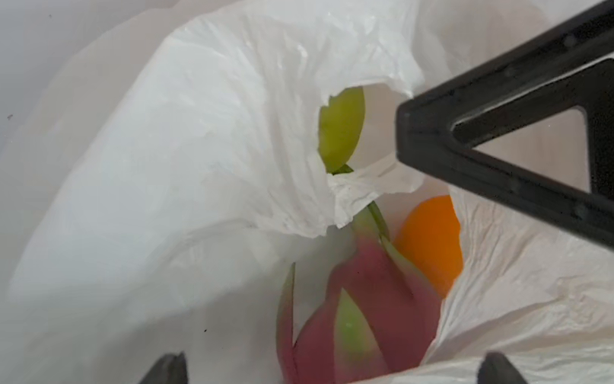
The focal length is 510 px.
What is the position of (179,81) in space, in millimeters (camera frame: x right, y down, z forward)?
(-32, -27, 129)

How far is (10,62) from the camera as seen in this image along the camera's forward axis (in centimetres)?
28.8

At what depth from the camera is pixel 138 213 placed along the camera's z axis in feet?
0.460

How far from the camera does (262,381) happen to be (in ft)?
0.909

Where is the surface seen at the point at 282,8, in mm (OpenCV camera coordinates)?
(-6, -47, 133)

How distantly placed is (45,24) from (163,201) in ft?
0.718

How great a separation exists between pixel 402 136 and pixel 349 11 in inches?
1.42

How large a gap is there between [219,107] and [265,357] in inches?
6.84

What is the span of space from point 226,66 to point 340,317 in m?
0.124

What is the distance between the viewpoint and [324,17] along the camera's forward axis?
0.136 metres

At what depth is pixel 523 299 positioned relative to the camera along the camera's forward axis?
0.230 meters

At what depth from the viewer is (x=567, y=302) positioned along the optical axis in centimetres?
23.3

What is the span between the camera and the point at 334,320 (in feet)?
0.744

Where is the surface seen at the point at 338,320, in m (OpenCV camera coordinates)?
(0.014, 0.047, 0.223)

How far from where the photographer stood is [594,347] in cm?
21.4

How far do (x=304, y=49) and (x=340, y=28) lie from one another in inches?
0.45

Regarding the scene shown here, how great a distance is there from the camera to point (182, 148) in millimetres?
137
